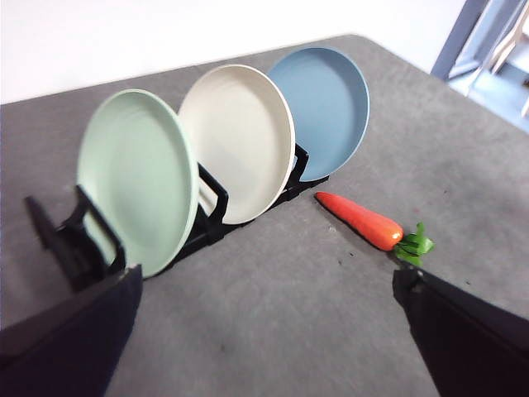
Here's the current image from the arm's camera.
(1) Lateral shift needed to align the end effector with the rack at <71, 239>?
Solution: Left: 23.1cm
(2) What forward distance along the gripper's axis separates the fingertips from the rack at <71, 239>?
Solution: 28.0cm
